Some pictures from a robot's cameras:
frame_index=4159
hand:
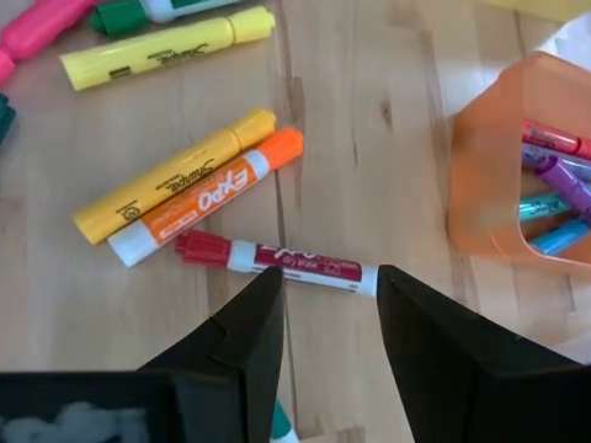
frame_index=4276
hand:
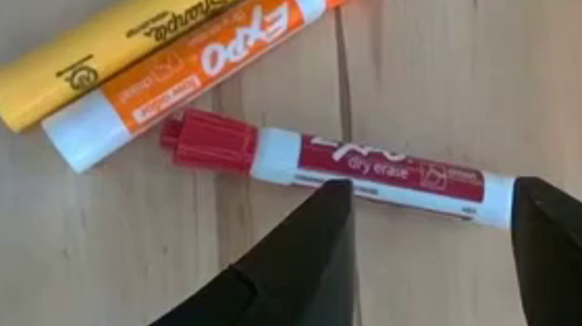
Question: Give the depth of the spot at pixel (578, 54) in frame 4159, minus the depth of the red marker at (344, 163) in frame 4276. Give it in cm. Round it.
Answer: 14

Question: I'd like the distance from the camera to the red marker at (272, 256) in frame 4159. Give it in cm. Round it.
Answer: 22

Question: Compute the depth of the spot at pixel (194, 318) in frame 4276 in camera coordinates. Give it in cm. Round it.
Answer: 7

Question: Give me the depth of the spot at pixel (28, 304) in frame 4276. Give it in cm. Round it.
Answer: 21

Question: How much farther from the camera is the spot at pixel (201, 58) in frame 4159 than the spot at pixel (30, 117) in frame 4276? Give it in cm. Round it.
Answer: 4

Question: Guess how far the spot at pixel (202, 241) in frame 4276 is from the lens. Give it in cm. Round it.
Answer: 22

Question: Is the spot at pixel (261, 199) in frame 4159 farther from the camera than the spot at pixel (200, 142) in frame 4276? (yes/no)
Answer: yes

